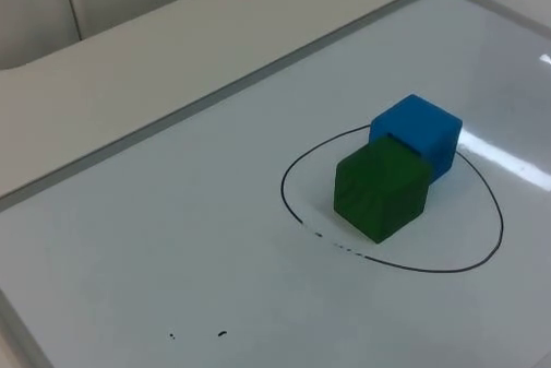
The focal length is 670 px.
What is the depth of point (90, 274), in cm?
50.5
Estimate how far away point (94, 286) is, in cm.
49.7
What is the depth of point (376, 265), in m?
0.492
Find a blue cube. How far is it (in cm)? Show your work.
Position in the image: (416, 123)
Edge pixels: (385, 112), (454, 155)
Size in the image = √((454 − 385)² + (155 − 112)²) = 81 px
Physical size ≈ 6.5 cm
Distance from the camera = focal length × physical size / size in the image = 670 × 6.5 / 81 = 53.8 cm
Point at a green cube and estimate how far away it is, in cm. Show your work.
Position in the image: (382, 181)
Edge pixels: (353, 224), (410, 149)
Size in the image = √((410 − 353)² + (224 − 149)²) = 94 px
Physical size ≈ 6.7 cm
Distance from the camera = focal length × physical size / size in the image = 670 × 6.7 / 94 = 47.8 cm
